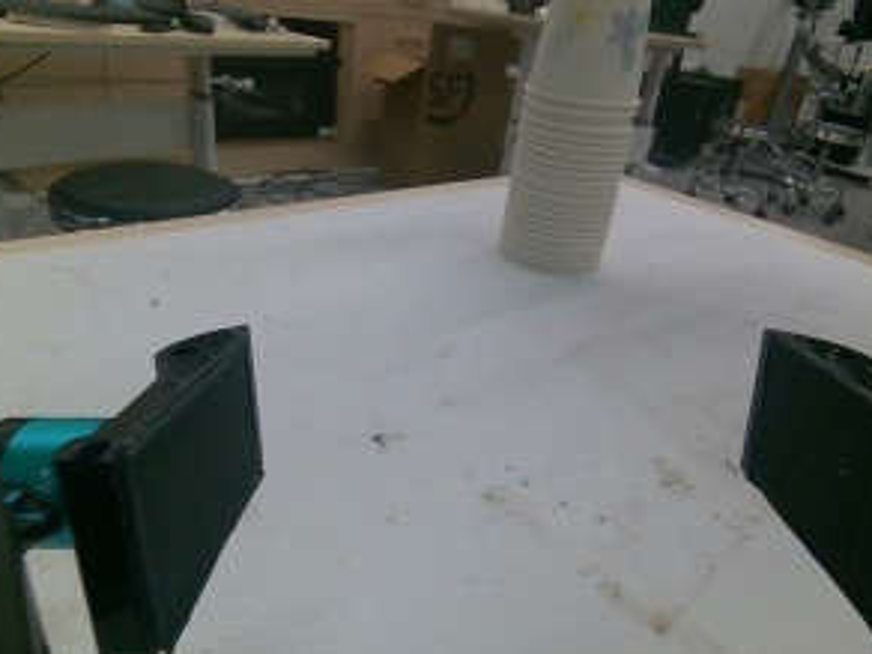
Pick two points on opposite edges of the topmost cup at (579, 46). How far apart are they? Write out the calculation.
Real size ≈ 5.9 cm
Endpoints: (542, 42), (643, 53)
Size in pixels = sqrt((643 - 542)^2 + (53 - 42)^2) = 102 px
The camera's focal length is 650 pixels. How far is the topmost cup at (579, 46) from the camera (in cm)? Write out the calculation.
Distance from the camera = focal length * real size / size in pixels = 650 * 5.9 / 102 = 37.6 cm
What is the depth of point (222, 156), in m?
2.671
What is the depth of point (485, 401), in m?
0.287
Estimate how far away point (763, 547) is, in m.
0.227
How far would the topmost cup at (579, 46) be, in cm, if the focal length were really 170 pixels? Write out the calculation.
Distance from the camera = focal length * real size / size in pixels = 170 * 5.9 / 102 = 9.8 cm
